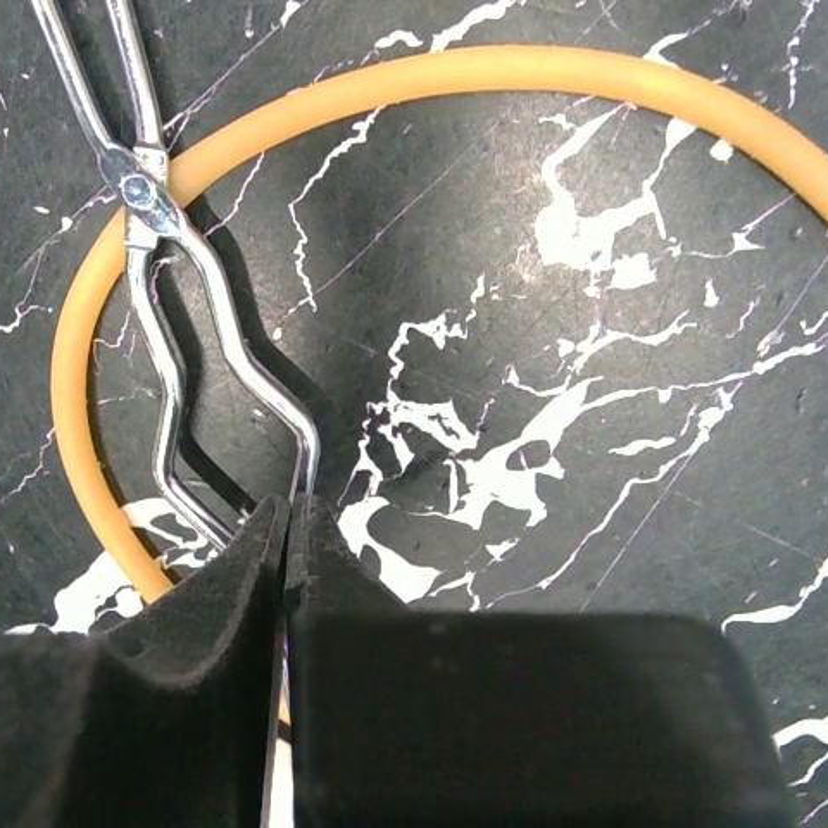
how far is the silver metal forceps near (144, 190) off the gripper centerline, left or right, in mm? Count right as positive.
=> -26
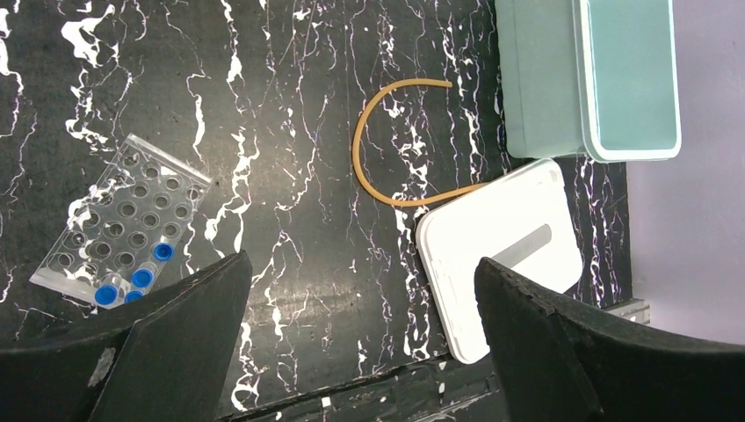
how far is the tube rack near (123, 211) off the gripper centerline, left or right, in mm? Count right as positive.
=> -204
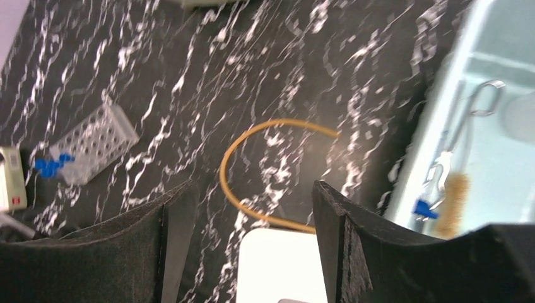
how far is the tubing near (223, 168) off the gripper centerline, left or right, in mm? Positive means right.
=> -60
